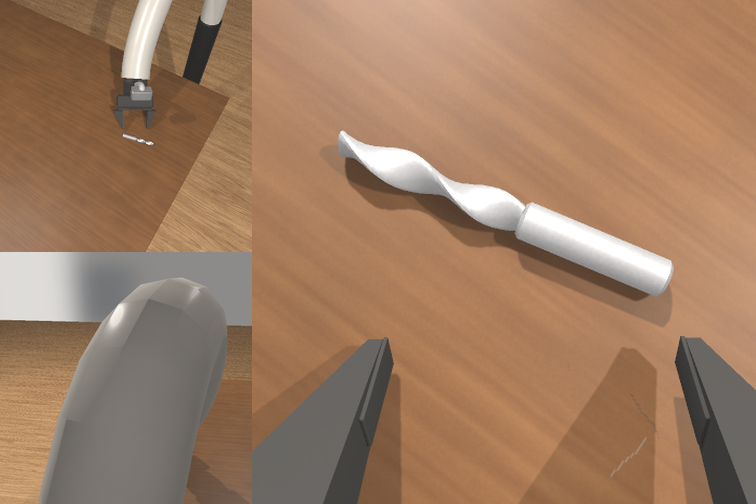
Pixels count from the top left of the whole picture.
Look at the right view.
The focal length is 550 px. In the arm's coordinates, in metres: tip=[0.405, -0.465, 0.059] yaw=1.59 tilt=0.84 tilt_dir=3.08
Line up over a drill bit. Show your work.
Drill bit: at (518, 217)
Where the gripper would land if lowered vertically: (531, 350)
Gap right in the image ≈ -0.003 m
Gap up in the image ≈ 0.031 m
Image right, in the arm's axes = (cos(yaw), sin(yaw)) = (cos(1.59), sin(1.59)) = (-0.019, 1.000)
Image up, in the arm's axes = (-sin(yaw), cos(yaw)) = (-1.000, -0.019)
Move = gap right × image right + gap up × image up = -0.003 × (-0.019, 1.000) + 0.031 × (-1.000, -0.019) = (-0.031, -0.004) m
New position = tip + move = (0.405, -0.465) + (-0.031, -0.004) = (0.374, -0.469) m
Distance to move = √((-0.031)² + (-0.004)²) = 0.031 m
Lined up before moving (within 0.02 m)? 0.031 ≥ 0.02, so no
